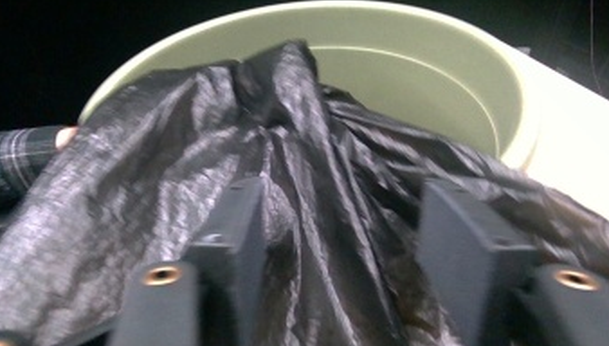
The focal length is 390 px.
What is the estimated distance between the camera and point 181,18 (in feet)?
3.720

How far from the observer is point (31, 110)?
1183mm

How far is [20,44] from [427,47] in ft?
3.958

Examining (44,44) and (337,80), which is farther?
(44,44)

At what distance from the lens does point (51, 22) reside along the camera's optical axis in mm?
1050

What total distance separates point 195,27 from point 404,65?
144 mm

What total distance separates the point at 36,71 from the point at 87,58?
0.471ft

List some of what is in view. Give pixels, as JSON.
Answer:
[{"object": "crumpled bag", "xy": [301, 186]}]

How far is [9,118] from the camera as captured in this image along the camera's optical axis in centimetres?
117.8

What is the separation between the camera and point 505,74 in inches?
7.99

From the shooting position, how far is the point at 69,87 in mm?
1170

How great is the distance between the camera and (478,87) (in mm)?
230

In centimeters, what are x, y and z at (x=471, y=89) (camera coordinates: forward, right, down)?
(23.6, 10.0, -5.0)

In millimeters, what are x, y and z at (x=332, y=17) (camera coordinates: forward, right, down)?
(277, 20, -110)

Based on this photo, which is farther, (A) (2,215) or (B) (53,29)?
(B) (53,29)

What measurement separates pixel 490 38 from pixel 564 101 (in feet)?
1.176

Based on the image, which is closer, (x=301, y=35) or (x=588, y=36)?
(x=301, y=35)

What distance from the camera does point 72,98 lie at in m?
1.194
